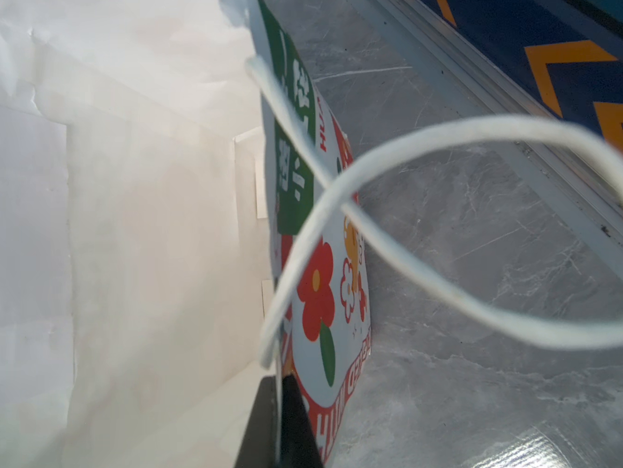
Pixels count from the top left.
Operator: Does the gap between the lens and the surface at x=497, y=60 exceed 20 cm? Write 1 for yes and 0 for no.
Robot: 1
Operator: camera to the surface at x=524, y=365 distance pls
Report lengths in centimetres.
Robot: Roughly 28.7 cm.
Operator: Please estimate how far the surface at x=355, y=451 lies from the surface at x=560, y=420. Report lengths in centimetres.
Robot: Roughly 16.4 cm.
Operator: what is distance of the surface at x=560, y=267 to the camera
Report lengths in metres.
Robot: Roughly 0.294 m.
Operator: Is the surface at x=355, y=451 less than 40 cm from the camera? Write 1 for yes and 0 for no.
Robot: 1
